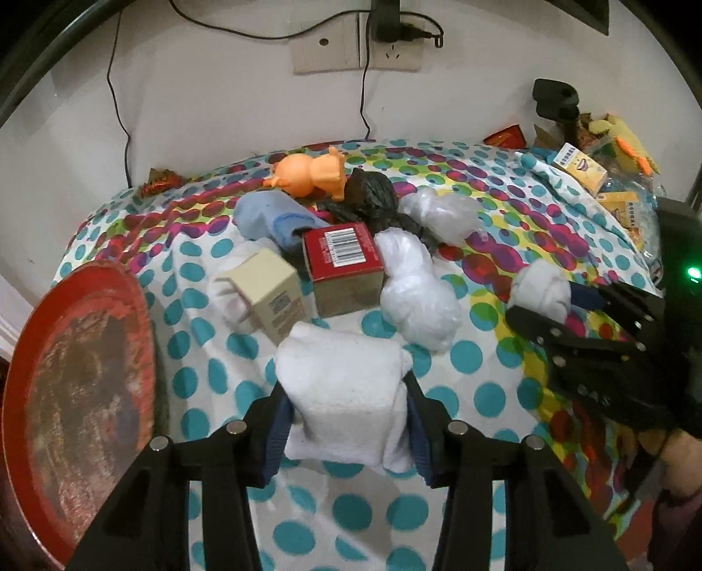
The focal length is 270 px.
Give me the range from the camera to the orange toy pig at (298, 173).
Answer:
236 mm.
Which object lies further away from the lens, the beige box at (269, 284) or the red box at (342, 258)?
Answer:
The red box.
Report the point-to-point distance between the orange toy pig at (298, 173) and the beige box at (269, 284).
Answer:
157 mm.
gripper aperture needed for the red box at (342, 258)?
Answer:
43 mm.
